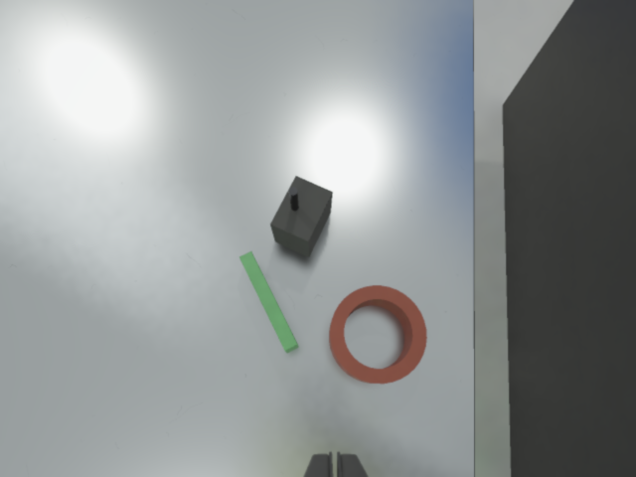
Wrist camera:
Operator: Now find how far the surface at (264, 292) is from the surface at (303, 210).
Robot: roughly 4.1 inches
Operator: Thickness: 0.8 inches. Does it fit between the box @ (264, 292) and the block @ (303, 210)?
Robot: yes
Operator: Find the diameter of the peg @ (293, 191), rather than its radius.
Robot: roughly 0.4 inches
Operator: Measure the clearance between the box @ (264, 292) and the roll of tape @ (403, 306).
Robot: roughly 1.4 inches
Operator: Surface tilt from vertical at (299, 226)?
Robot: roughly 90°
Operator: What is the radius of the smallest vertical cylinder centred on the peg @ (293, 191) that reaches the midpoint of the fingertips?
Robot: roughly 8.3 inches
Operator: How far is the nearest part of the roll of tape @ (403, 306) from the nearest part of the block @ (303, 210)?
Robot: roughly 2.8 inches
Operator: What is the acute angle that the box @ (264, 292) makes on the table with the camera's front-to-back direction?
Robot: roughly 29°
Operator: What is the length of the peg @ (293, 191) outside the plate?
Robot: roughly 1.9 inches
